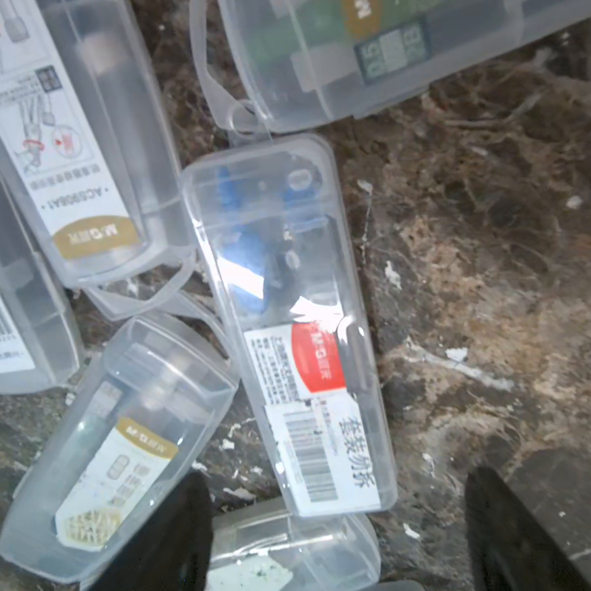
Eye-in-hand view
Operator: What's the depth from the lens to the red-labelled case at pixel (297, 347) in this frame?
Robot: About 128 mm.
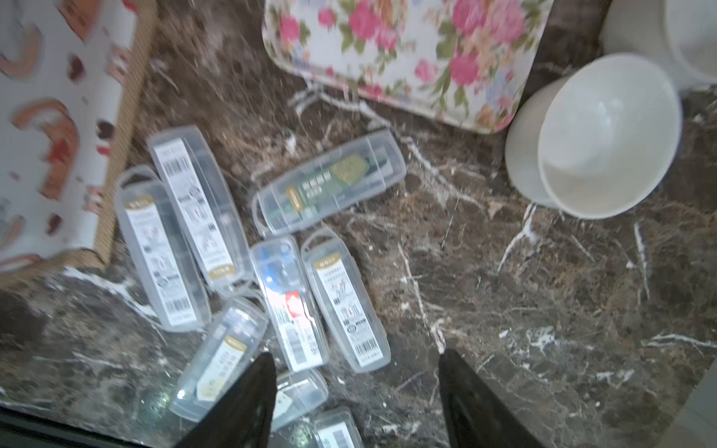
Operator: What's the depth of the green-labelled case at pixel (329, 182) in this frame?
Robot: About 214 mm.
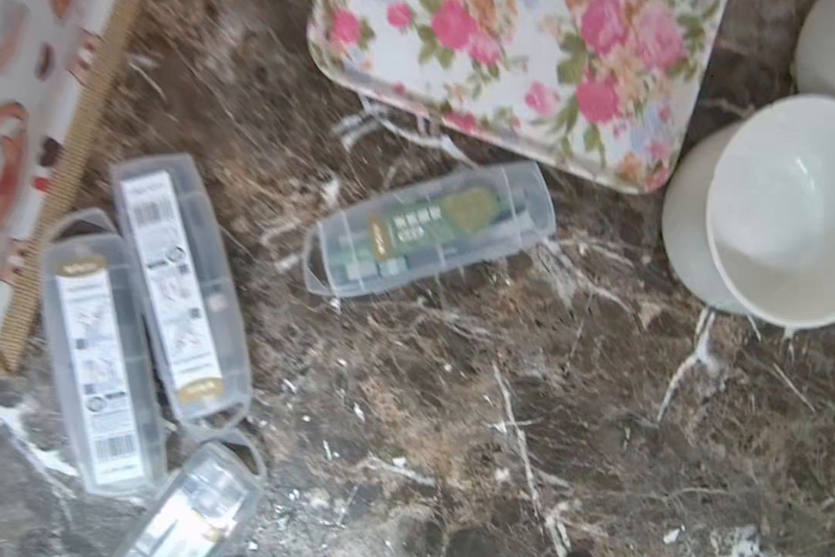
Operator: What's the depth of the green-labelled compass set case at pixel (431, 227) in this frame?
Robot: About 279 mm.
